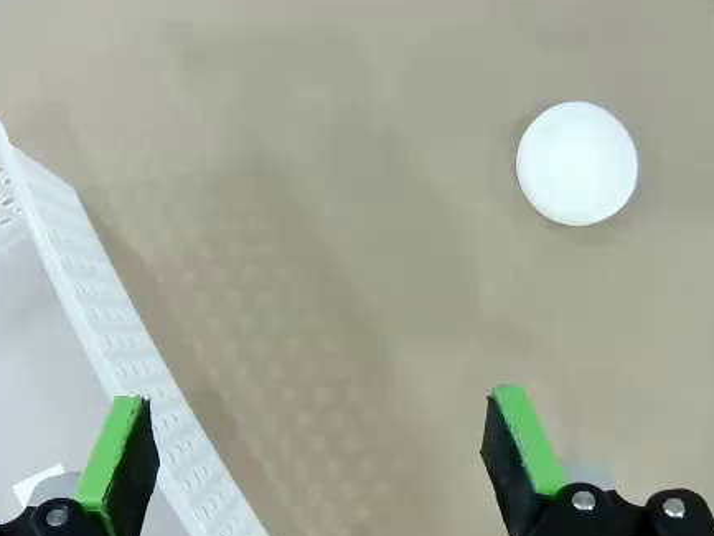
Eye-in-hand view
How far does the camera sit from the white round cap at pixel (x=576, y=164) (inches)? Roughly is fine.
10 inches.
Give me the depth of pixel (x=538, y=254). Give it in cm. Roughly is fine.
25 centimeters.
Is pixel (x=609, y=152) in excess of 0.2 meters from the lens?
Yes.
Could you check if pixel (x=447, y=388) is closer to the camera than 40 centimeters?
Yes.
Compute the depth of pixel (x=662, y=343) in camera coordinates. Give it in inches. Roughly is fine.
10 inches.
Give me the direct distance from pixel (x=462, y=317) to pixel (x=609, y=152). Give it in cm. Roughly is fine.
10 centimeters.
